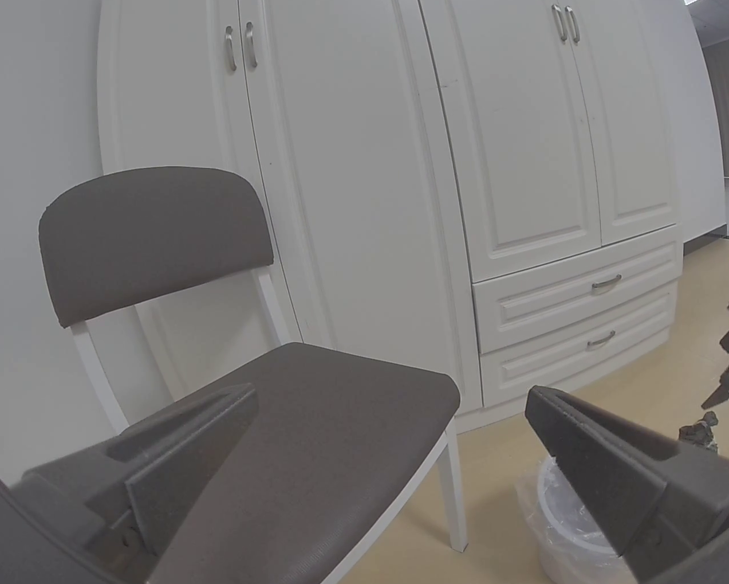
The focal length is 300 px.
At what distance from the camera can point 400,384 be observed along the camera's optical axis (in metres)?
0.386

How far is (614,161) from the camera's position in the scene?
578 millimetres

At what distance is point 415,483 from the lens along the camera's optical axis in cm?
31.9

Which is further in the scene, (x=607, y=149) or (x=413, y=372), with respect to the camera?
(x=607, y=149)

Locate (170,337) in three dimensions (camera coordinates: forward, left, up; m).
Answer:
(0.655, 0.466, -0.121)

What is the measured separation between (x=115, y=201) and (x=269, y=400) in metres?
0.374

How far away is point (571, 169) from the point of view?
22.91 inches

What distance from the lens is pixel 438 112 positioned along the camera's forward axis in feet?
1.760

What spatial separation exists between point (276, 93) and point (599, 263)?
88.5 centimetres

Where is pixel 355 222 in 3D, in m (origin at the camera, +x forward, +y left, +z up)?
(0.601, 0.019, 0.142)

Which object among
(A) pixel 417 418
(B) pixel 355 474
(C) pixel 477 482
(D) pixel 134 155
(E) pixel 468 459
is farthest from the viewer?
(E) pixel 468 459

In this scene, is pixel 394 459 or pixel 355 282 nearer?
pixel 394 459

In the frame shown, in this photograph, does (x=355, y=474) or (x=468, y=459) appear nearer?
(x=355, y=474)

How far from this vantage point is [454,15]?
46.4 centimetres

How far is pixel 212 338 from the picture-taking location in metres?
0.660

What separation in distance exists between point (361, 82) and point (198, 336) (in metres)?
0.667

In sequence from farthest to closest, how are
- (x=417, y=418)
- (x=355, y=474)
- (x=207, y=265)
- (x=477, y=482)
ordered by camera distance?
(x=477, y=482) > (x=207, y=265) > (x=417, y=418) > (x=355, y=474)

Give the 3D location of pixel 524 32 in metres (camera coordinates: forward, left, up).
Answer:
(0.474, -0.374, 0.601)

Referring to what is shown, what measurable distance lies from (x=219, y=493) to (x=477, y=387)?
25.91 inches

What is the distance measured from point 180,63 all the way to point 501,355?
3.392ft

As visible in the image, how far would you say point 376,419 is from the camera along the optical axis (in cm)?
33.0

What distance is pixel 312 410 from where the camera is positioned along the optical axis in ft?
1.208

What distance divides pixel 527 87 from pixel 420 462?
2.465ft
